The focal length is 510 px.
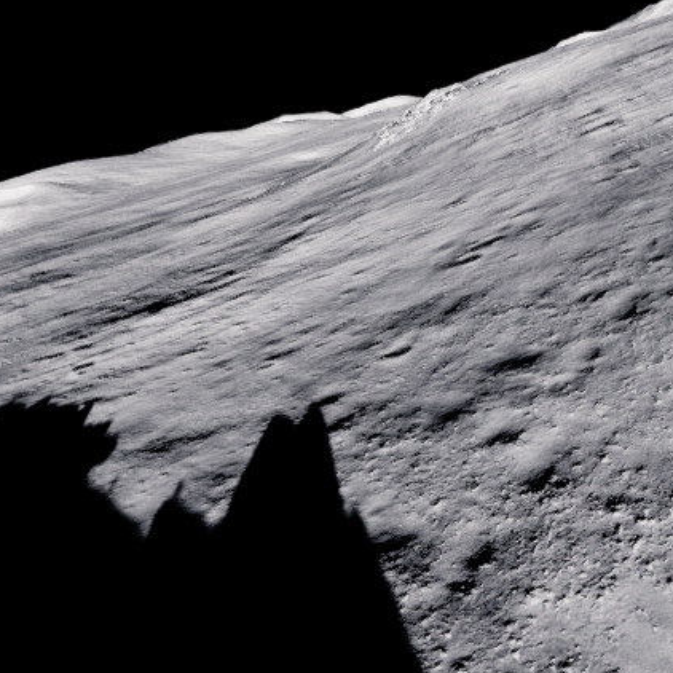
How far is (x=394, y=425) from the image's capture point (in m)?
9.25

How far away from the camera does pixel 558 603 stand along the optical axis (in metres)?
5.48

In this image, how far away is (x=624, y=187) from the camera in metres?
13.7

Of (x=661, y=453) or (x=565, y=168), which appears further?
(x=565, y=168)

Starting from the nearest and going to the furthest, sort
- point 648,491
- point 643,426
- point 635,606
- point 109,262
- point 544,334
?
point 635,606 < point 648,491 < point 643,426 < point 544,334 < point 109,262

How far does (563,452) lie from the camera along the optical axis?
7.09 metres

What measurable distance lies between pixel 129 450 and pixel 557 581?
9617 mm

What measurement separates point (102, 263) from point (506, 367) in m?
38.7

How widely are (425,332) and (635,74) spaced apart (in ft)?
80.4

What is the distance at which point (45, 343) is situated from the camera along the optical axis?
79.7 feet

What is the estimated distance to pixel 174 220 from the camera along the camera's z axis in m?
53.9

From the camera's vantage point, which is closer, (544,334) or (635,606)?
(635,606)

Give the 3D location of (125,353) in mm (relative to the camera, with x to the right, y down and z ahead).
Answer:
(-7278, 439, 19266)

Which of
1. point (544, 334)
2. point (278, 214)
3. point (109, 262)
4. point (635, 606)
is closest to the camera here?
point (635, 606)

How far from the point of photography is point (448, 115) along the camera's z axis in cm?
3757

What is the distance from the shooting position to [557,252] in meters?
12.2

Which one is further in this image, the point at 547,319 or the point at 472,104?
the point at 472,104

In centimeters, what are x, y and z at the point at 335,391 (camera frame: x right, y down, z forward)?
(5, 111, 1118)

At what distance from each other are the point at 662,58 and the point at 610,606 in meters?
32.1

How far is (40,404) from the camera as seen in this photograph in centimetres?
1729

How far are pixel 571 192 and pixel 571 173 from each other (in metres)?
2.00

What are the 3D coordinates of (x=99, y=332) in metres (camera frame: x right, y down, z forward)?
(-9.84, -0.35, 23.21)

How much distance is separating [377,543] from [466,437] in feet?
6.92
